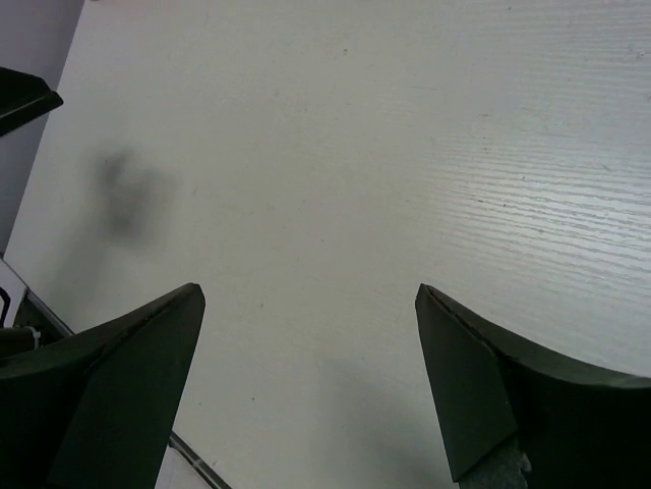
Relative to the camera, is the point at (x=18, y=98) farther off than the point at (x=45, y=330)?
no
Relative to the camera, is the point at (x=135, y=200) farther off than the point at (x=352, y=397)?
yes
Relative to the camera, is the point at (x=50, y=39) farther off than the point at (x=385, y=335)?
yes
Measure the straight-line distance from the point at (x=45, y=330) to the point at (x=352, y=397). Give it in cm. Tell me briefly.
Estimated: 45.4cm.
i need the depth for the point at (x=470, y=82)
Give it in cm. Tell me briefly.
About 24.1cm.
